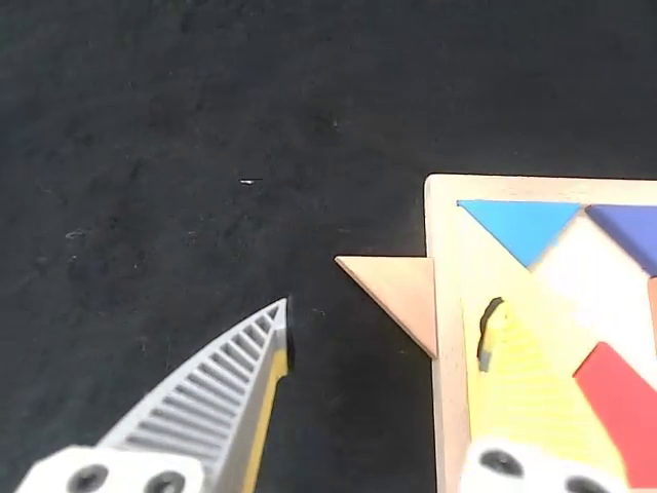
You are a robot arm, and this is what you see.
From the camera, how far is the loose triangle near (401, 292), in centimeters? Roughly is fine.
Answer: 17
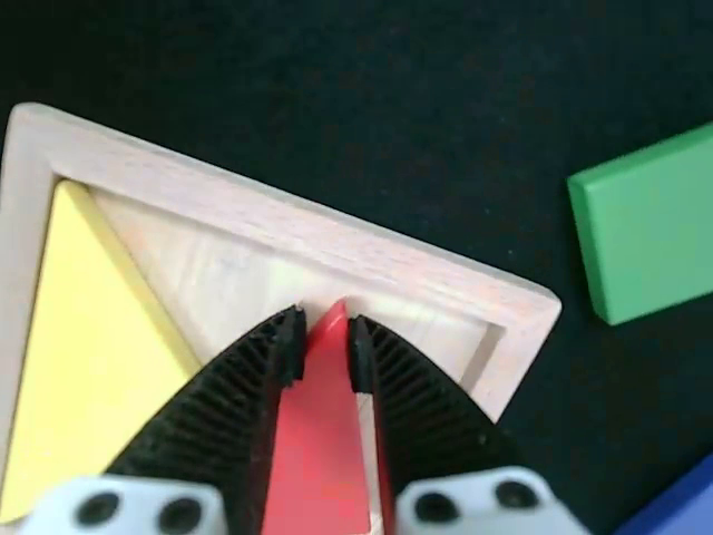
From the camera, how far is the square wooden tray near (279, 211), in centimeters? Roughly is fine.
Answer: 11
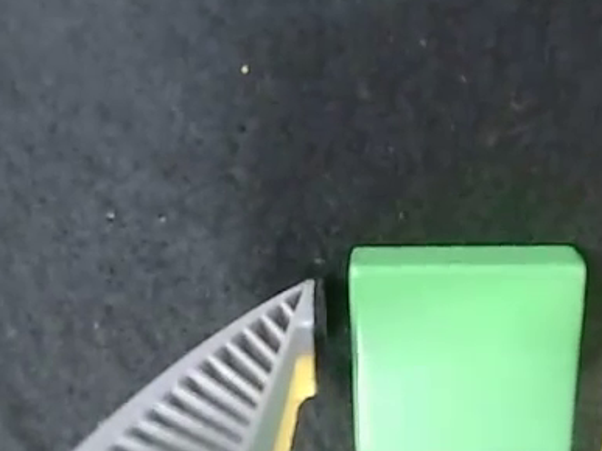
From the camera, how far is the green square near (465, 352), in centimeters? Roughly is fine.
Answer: 11
